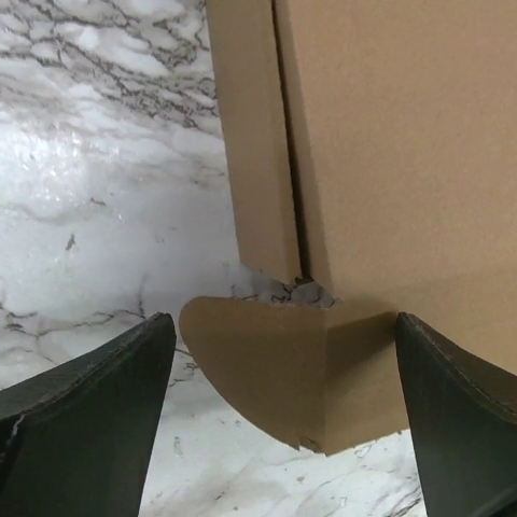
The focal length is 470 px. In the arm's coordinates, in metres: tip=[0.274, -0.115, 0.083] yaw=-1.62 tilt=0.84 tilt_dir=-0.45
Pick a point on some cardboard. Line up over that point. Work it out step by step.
Cardboard: at (512, 166)
Spot straight below the gripper: (279, 320)
Offset right in the image ≈ 0.088 m
Offset up in the image ≈ 0.051 m
Image right, in the arm's axes = (cos(yaw), sin(yaw)) = (cos(-1.62), sin(-1.62)) = (-0.049, -0.999)
Image up, in the arm's axes = (-sin(yaw), cos(yaw)) = (0.999, -0.049)
Move = offset right · image right + offset up · image up = 0.088 · (-0.049, -0.999) + 0.051 · (0.999, -0.049) = (0.047, -0.090) m
Goal = tip + move = (0.274, -0.115) + (0.047, -0.090) = (0.321, -0.205) m
Distance to move = √(0.047² + (-0.090)²) = 0.102 m
Lined up before the move (within 0.02 m)? 0.102 ≥ 0.02, so no
